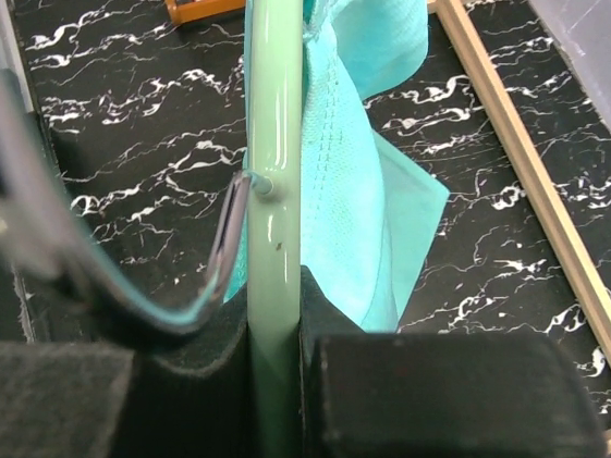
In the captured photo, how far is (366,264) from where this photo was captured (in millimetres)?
161

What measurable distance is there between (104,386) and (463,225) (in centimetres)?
54.9

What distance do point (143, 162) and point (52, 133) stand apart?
13.0 centimetres

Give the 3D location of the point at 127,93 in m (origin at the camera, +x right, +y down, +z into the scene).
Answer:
(-0.239, -0.183, 0.571)

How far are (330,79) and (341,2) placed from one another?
2.5 centimetres

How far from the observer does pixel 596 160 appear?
56.4 centimetres

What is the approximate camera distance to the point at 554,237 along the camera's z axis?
0.519 meters

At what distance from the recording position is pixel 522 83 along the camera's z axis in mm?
590

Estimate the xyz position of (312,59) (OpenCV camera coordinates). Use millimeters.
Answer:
(2, -49, 123)

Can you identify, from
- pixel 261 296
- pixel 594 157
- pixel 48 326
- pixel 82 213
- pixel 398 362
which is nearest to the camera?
pixel 398 362

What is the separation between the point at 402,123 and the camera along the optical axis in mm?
569

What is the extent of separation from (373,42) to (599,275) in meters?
0.515

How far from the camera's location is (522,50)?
0.603m

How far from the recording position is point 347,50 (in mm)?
156

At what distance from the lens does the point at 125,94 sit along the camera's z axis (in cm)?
57.0

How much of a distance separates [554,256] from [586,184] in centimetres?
11.2

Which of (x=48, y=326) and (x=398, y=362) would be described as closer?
(x=398, y=362)

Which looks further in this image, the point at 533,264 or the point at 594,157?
the point at 594,157

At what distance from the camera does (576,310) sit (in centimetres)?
51.5

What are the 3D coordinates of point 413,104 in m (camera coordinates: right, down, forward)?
(0.146, -0.168, 0.577)

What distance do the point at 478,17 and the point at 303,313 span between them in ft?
2.167

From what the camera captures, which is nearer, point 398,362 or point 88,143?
point 398,362

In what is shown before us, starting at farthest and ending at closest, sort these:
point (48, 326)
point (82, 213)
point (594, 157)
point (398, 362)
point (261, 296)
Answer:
point (594, 157) → point (82, 213) → point (48, 326) → point (261, 296) → point (398, 362)
